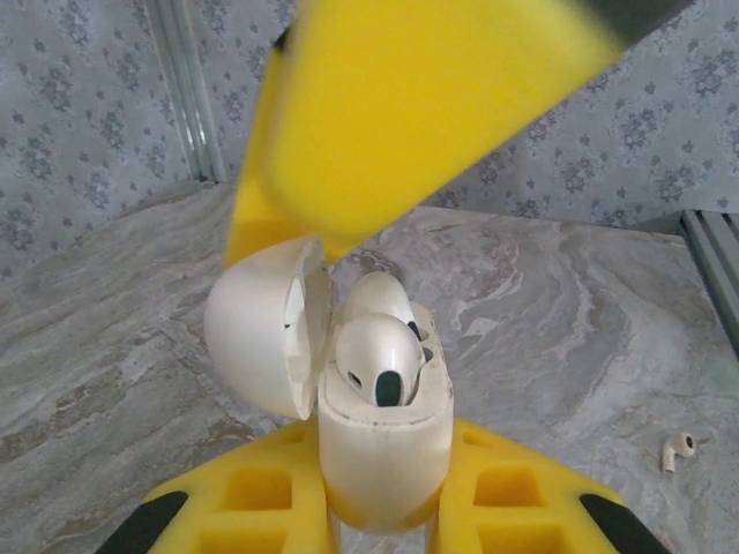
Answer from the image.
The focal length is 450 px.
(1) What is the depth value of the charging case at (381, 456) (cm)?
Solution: 5.9 centimeters
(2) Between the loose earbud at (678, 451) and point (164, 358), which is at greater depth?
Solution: Point (164, 358)
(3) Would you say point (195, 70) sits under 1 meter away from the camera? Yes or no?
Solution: Yes
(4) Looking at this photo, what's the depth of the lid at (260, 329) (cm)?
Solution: 5.9 centimeters
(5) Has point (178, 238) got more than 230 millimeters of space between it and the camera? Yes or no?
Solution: Yes
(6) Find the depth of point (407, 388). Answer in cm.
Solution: 6.3 centimeters
